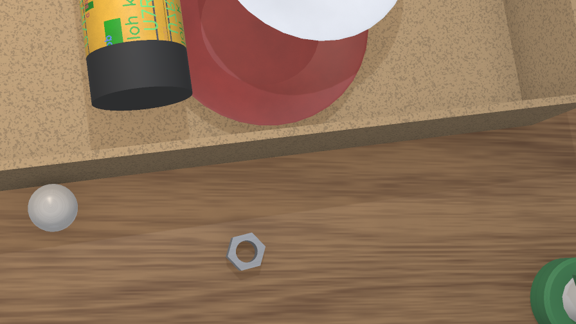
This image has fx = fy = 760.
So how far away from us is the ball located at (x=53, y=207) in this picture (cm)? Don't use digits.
Sixty-six centimetres.
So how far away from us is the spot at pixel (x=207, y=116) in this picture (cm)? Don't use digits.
Seventy-four centimetres.
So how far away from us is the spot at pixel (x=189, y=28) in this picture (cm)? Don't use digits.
Seventy-five centimetres.
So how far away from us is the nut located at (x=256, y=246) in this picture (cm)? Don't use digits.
Seventy-two centimetres.
